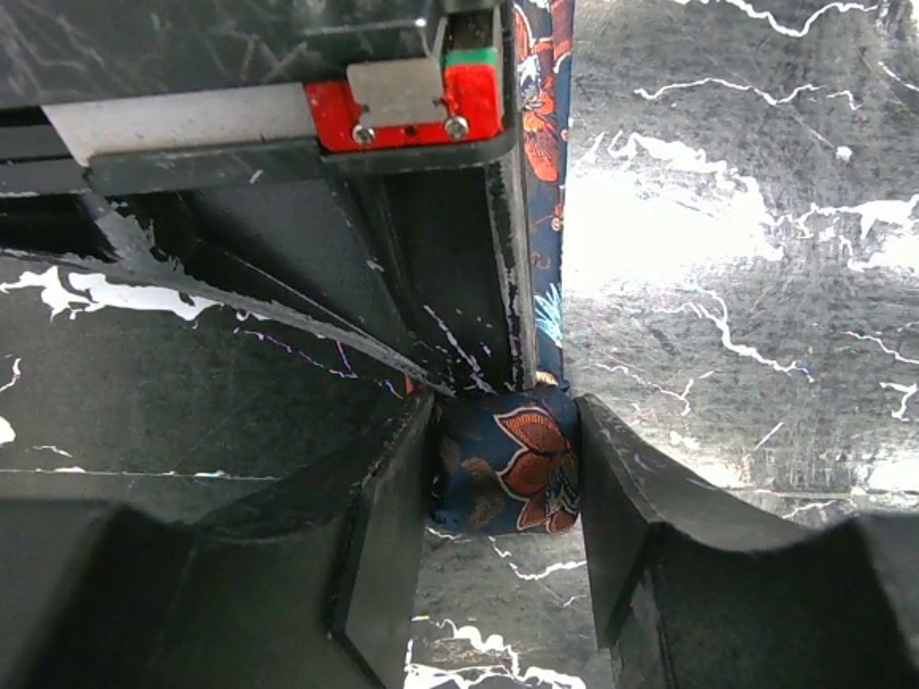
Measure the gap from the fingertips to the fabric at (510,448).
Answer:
It measures 2.1 cm.
